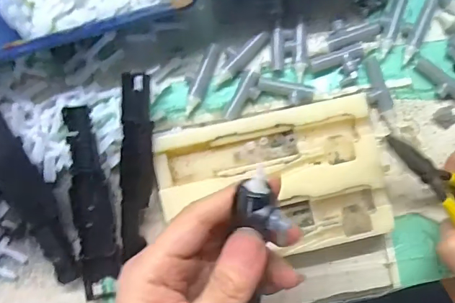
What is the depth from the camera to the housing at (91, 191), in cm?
26.5
